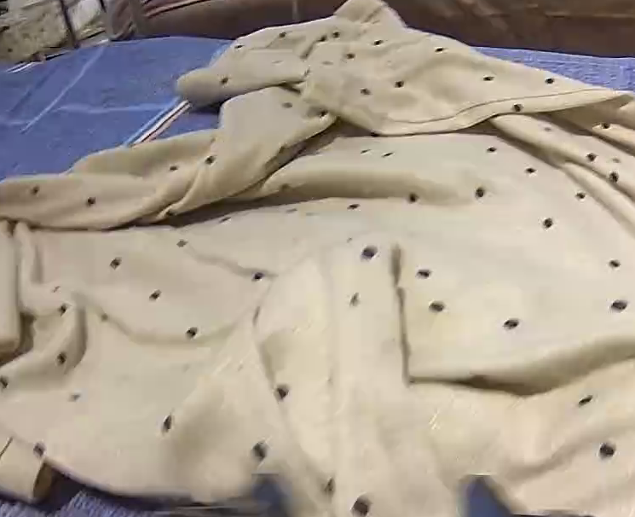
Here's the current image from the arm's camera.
Check whether the distance from the camera to the spot at pixel (66, 189) is below 20 cm.
[A] Yes
[B] No
B
How far away from the viewer does the spot at pixel (42, 156) sit?
[A] 42 cm
[B] 88 cm
A
Is the spot at pixel (435, 328) less than 47 cm away from where the picture was taken?
[A] Yes
[B] No
A
Find the distance between the spot at pixel (219, 17) and the spot at pixel (66, 189).
[A] 62 cm
[B] 31 cm
A
The spot at pixel (441, 168) or the spot at pixel (219, 17): which one is farther away from the camera?
[A] the spot at pixel (441, 168)
[B] the spot at pixel (219, 17)
B
Depth estimate for the spot at pixel (152, 74), please.
[A] 12 cm
[B] 24 cm
[C] 6 cm
[D] 48 cm
D
